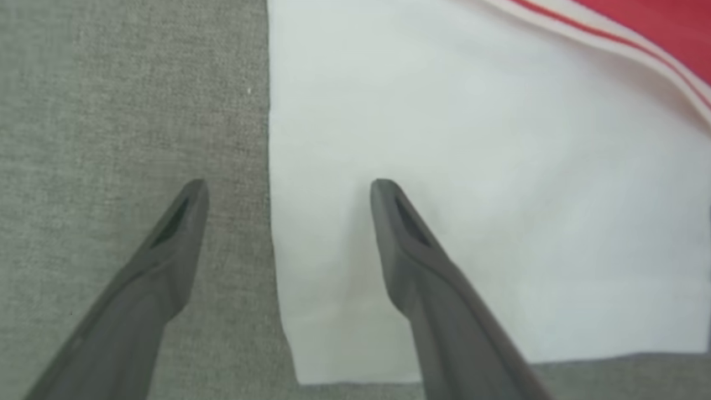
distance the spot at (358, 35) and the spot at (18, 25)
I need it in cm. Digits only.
9.3

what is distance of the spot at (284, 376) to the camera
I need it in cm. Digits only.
11.4

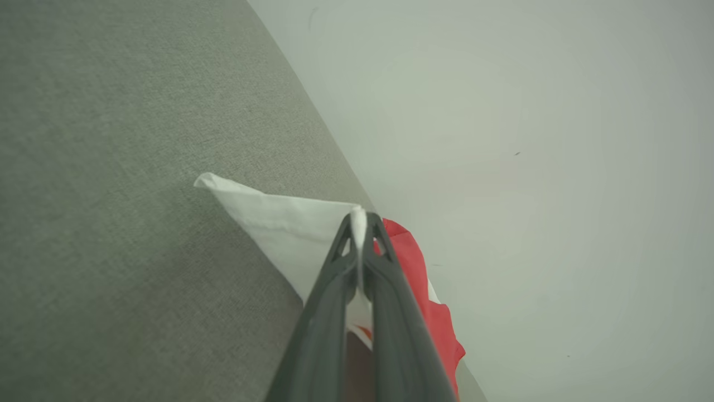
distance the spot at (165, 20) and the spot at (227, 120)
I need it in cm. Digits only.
8.3

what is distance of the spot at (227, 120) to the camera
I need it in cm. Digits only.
20.0

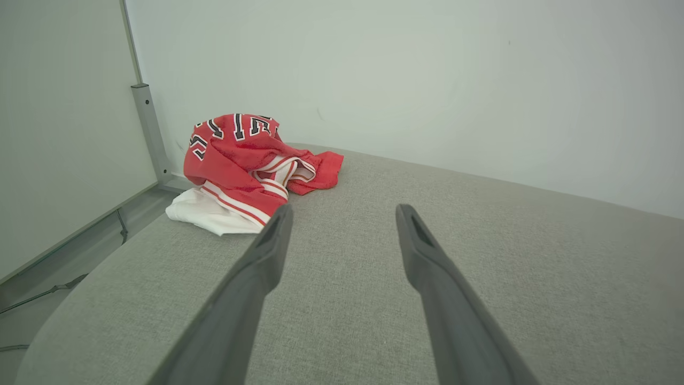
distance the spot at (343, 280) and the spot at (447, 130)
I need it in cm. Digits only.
50.9

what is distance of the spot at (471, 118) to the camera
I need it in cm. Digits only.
60.5

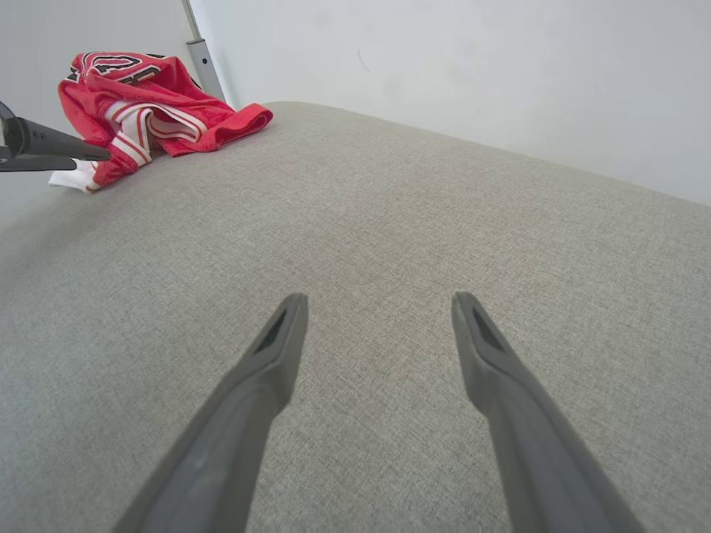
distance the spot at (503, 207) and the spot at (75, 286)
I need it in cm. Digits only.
30.2

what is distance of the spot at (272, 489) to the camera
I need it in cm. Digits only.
14.4

